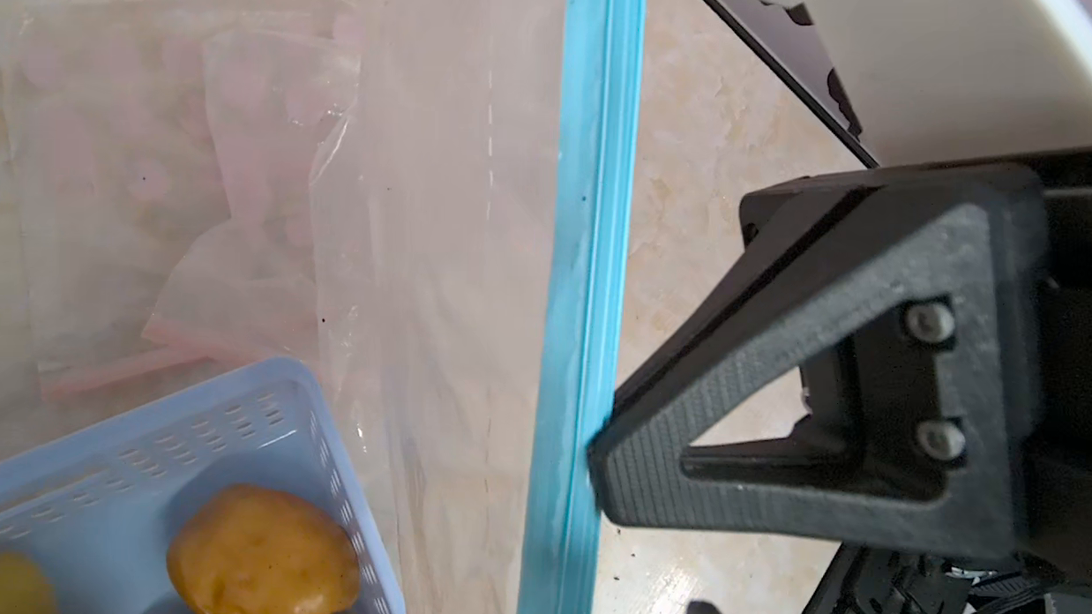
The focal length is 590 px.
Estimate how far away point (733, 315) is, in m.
0.118
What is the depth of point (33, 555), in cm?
28.3
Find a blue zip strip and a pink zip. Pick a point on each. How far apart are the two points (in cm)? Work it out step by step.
Blue zip strip: at (577, 259), depth ≈ 10.9 cm
Pink zip: at (174, 212), depth ≈ 37.0 cm
Difference in the image plane ≈ 23.0 cm
Depth difference = 37.0 - 10.9 = 26.1 cm
Total distance = √(difference in the image plane² + depth difference²) = √(23.0² + 26.1²) = 34.8 cm
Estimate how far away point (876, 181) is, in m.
0.121
